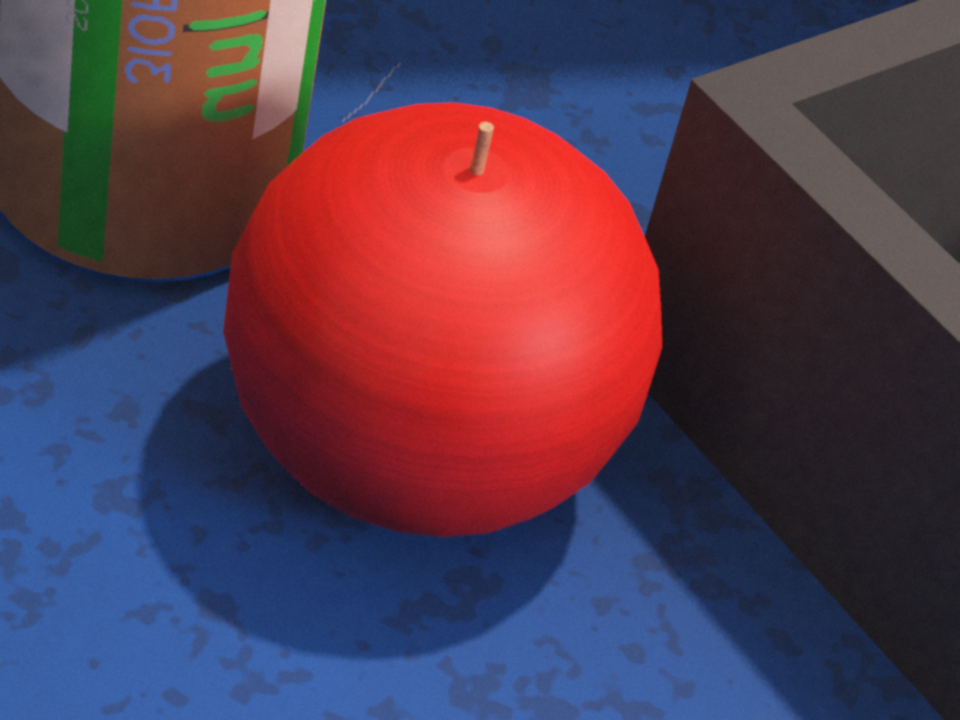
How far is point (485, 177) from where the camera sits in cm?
42.1

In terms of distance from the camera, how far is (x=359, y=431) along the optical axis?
0.416 m

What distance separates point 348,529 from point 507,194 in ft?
0.260

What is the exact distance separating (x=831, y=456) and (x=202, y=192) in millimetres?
134

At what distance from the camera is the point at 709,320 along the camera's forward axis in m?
0.471

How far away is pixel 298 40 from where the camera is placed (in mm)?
464

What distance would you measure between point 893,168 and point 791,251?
60 millimetres

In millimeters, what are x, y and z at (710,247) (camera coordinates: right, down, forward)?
(45, -22, 463)

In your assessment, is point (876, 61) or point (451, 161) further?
point (876, 61)

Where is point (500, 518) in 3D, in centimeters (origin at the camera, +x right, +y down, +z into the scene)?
(0.4, 2.9, 43.4)

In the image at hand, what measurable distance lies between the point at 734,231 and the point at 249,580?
11.3 cm

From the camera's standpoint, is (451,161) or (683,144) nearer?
(451,161)

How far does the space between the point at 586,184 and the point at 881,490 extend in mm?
80

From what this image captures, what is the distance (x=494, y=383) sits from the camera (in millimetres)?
411

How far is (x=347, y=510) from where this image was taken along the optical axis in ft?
1.438

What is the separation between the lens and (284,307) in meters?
0.418

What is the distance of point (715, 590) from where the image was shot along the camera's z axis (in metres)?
0.464

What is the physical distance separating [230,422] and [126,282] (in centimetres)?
4.3

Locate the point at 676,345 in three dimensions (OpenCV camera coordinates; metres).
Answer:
(0.040, -0.003, 0.483)

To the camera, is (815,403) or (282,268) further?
(815,403)

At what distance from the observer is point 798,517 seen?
46.8cm
